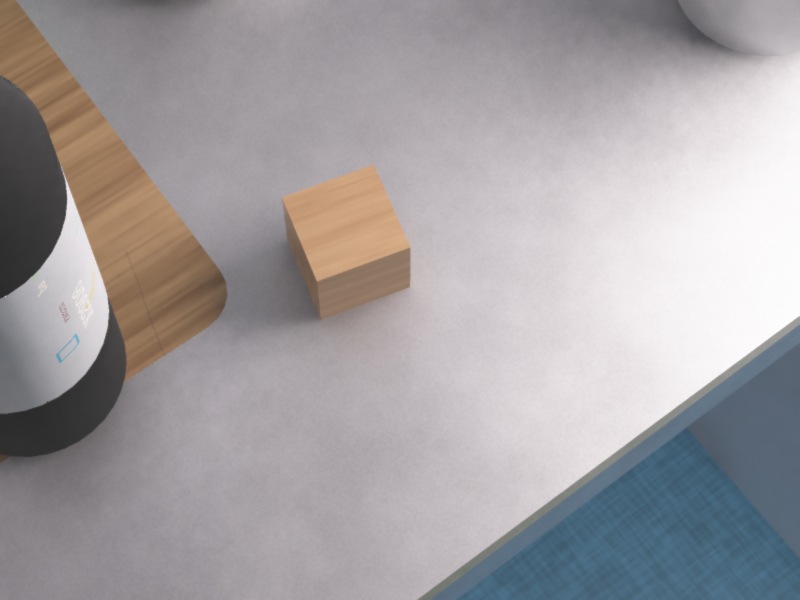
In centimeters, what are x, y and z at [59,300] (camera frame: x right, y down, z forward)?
(-9.1, 0.0, 50.6)

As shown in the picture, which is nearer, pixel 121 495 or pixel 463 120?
pixel 121 495

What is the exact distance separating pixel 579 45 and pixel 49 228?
233mm

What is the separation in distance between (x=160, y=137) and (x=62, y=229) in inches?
5.72

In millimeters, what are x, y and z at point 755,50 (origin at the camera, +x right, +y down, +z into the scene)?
(120, -84, 636)

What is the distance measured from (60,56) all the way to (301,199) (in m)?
0.113

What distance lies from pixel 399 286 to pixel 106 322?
0.324 feet

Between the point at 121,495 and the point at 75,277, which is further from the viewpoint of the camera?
the point at 121,495

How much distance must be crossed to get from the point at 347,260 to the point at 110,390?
0.083m

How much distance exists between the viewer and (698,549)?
1.496m

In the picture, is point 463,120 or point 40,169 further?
point 463,120

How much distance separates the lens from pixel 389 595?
0.567 m

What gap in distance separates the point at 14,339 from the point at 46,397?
4.6cm

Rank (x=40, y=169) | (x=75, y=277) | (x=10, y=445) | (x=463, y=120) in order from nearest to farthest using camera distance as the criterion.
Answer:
(x=40, y=169) → (x=75, y=277) → (x=10, y=445) → (x=463, y=120)

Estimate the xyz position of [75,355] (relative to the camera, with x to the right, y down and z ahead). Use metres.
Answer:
(-0.092, 0.016, 0.538)

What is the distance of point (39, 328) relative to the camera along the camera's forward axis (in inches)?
19.96

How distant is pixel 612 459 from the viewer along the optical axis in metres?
0.585

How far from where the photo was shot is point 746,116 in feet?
2.071

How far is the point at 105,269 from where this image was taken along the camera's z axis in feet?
1.999

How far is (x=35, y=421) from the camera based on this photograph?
21.97 inches

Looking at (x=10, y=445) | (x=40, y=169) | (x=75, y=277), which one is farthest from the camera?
(x=10, y=445)

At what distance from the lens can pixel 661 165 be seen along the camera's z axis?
0.624 m

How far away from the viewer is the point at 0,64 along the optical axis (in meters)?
0.639
